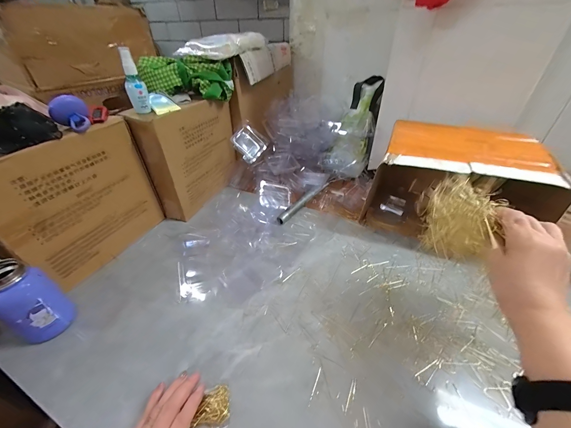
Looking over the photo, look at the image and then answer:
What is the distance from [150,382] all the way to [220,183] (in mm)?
539

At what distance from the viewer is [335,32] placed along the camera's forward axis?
0.821 metres

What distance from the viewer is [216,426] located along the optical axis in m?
0.320

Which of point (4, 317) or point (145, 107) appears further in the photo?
point (145, 107)

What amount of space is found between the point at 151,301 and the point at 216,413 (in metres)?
0.250

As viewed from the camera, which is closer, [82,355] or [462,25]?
[82,355]

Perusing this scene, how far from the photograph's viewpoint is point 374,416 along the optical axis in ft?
1.094

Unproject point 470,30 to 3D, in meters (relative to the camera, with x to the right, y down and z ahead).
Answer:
(0.445, -0.443, 0.594)

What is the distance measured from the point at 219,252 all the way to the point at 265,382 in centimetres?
29.8

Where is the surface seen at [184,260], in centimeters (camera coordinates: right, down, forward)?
(-23.0, 10.5, 56.0)

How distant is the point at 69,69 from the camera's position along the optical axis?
614 millimetres

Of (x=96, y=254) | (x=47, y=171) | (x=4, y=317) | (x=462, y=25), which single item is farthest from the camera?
(x=462, y=25)

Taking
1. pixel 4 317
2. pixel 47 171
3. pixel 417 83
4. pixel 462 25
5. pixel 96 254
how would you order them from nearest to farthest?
pixel 4 317 → pixel 47 171 → pixel 96 254 → pixel 462 25 → pixel 417 83

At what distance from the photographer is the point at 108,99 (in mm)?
680

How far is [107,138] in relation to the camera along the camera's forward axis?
507 mm

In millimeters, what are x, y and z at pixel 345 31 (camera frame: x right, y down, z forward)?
(196, -601, 809)

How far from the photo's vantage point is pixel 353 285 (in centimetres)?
50.5

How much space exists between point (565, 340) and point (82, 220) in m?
0.725

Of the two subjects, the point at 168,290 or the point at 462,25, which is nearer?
the point at 168,290

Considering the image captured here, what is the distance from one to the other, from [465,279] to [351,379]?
33.1 cm

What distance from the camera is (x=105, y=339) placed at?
425 mm

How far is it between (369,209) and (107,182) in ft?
2.093

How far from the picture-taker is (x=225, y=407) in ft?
1.087
